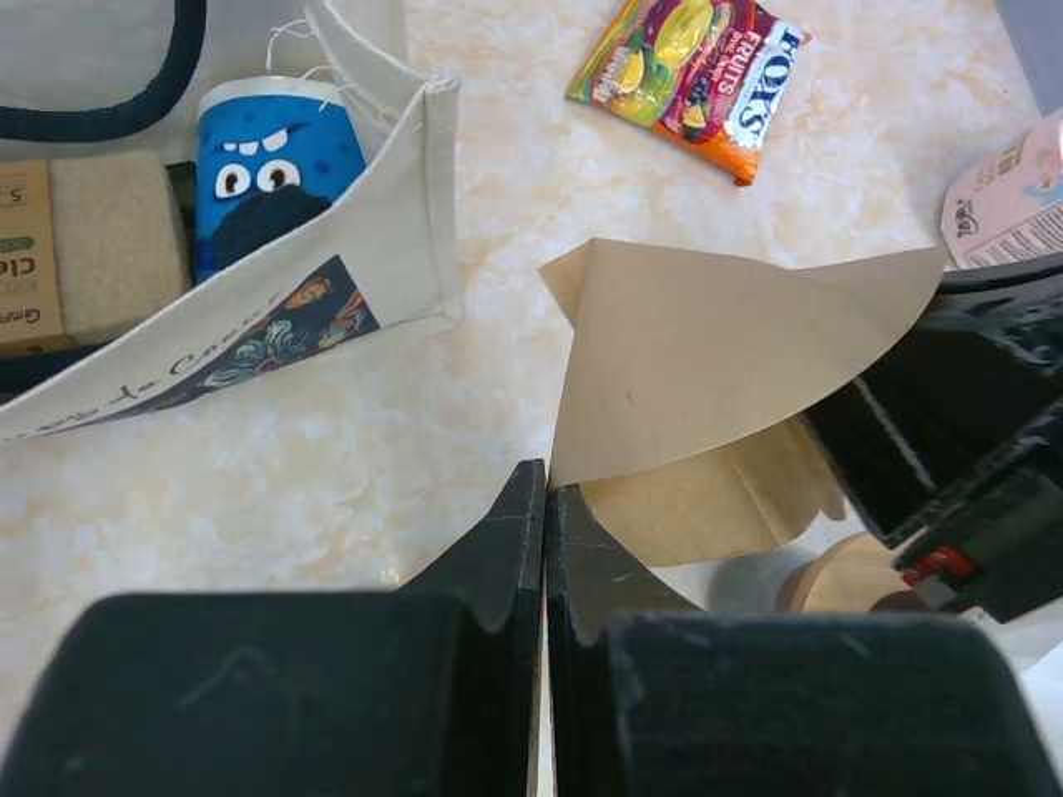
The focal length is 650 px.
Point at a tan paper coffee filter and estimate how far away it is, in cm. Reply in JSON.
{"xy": [715, 349], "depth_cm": 16.3}
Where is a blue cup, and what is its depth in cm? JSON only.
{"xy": [274, 166], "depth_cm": 33.7}
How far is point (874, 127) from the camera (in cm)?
54.4
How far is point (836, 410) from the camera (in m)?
0.18
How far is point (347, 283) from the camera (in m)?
0.33
